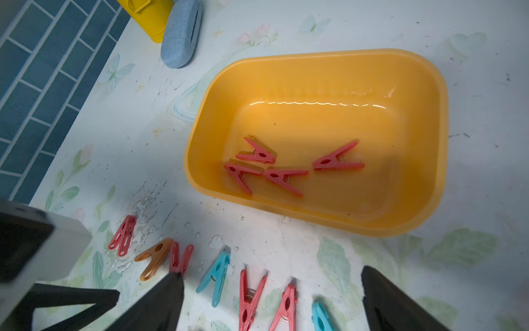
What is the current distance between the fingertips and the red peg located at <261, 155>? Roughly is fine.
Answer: 7 in
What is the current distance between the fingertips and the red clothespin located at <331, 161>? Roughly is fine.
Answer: 6 in
